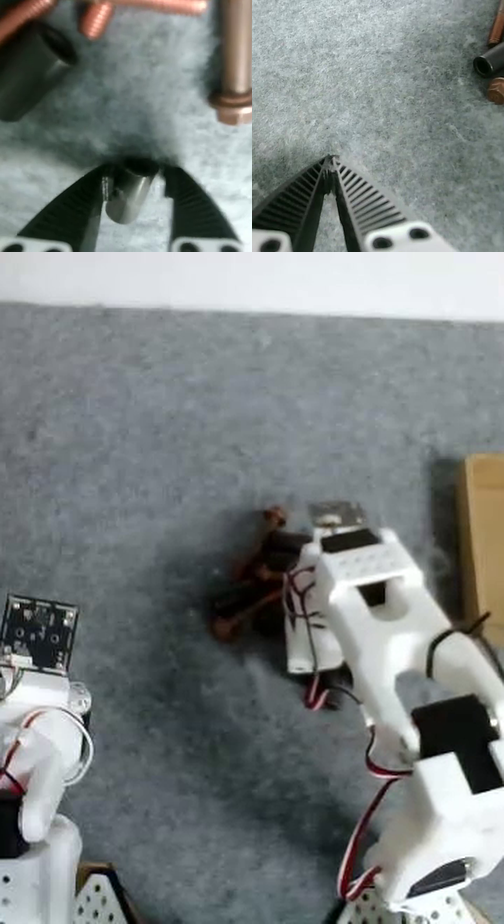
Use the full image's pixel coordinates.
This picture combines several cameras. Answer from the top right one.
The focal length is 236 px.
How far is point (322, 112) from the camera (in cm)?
18.5
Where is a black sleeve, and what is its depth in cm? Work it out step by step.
Location: (495, 60)
Opposite edges: (490, 49), (501, 68)
Span in pixels = sqrt((501 - 490)^2 + (68 - 49)^2) = 22 px
True span ≈ 1.6 cm
Distance = focal length * true span / span in pixels = 236 * 1.6 / 22 = 17.2 cm
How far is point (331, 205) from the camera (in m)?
0.160
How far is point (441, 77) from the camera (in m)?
0.180
